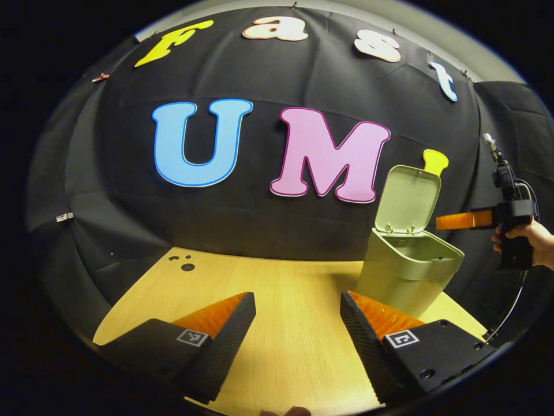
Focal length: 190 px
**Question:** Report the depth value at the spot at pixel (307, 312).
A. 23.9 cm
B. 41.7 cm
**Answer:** B. 41.7 cm

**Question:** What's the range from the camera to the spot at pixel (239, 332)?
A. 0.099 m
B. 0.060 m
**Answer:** A. 0.099 m

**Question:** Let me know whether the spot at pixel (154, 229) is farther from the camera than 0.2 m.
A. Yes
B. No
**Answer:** A. Yes

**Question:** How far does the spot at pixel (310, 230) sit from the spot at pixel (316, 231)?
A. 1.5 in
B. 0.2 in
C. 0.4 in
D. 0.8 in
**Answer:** D. 0.8 in

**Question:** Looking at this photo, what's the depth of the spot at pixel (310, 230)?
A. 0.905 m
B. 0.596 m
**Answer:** B. 0.596 m

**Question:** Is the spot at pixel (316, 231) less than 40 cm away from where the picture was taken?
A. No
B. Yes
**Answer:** A. No

